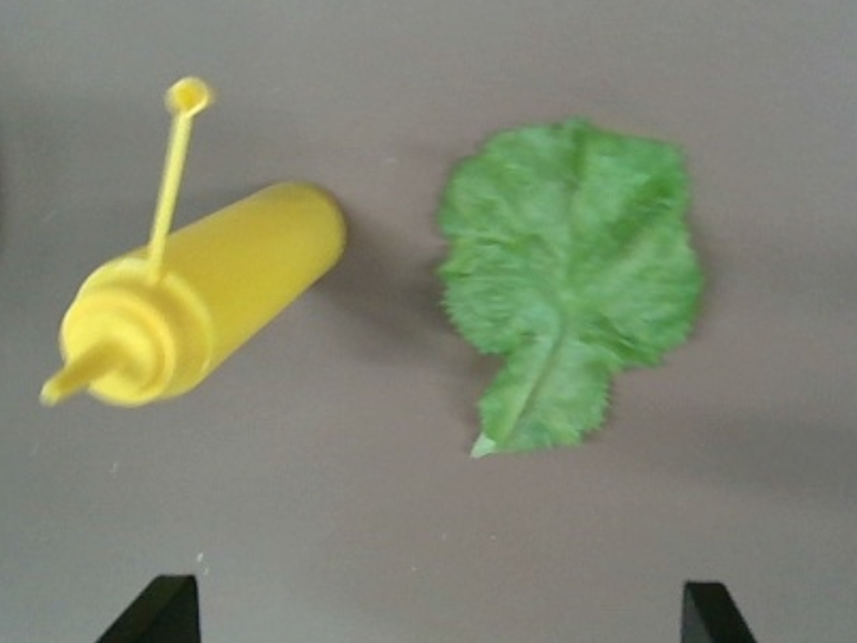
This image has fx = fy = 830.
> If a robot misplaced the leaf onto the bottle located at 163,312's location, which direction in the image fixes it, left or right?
right
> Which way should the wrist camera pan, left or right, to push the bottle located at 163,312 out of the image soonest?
right
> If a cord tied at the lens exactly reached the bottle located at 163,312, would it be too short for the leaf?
yes
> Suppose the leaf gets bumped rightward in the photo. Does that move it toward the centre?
no
